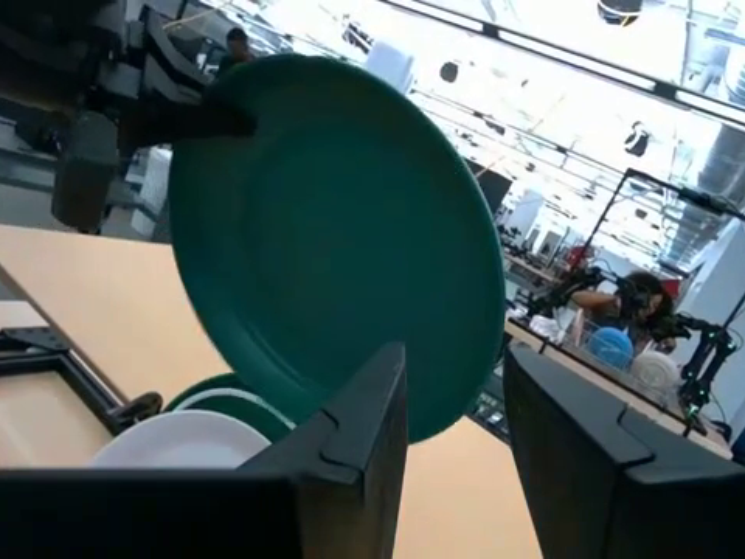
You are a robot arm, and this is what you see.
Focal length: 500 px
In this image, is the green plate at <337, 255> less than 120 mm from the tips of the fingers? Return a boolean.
False
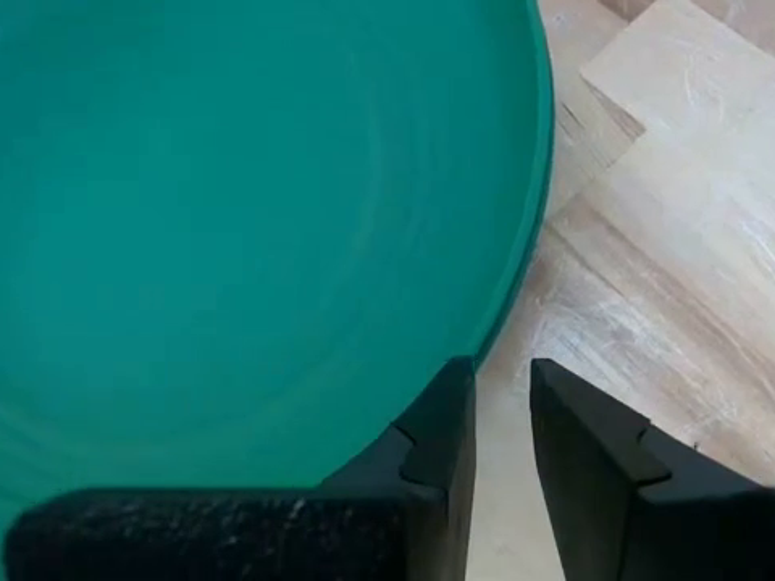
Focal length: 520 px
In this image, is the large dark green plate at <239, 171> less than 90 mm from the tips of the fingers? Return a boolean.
False
